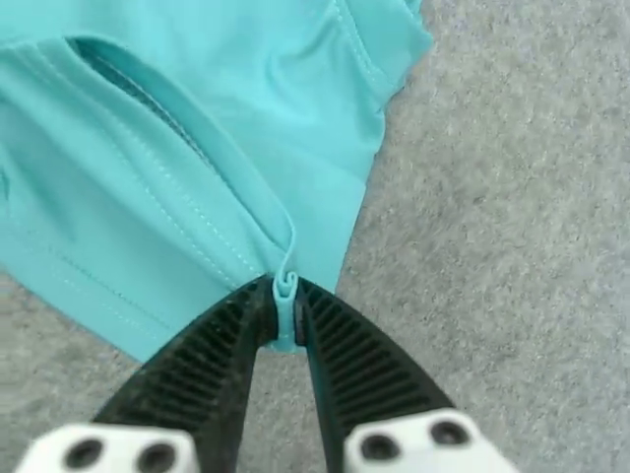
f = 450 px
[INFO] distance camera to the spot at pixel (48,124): 0.146 m
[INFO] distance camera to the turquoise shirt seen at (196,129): 0.165 m
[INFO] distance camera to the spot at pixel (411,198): 0.214 m
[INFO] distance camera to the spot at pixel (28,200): 0.151 m
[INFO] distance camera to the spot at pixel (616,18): 0.258 m
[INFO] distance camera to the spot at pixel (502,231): 0.238 m
